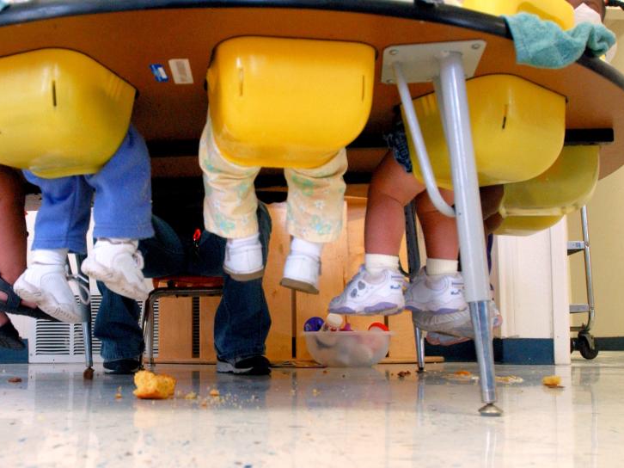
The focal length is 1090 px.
The estimated width of the white sneaker at (452, 325) is 0.2 ft.
The physical length of the white sneaker at (452, 325) comes to roughly 0.5 ft.
A string stretched from the white sneaker at (452, 325) to the gray and white sneaker at (371, 294) would measure 0.7 ft.
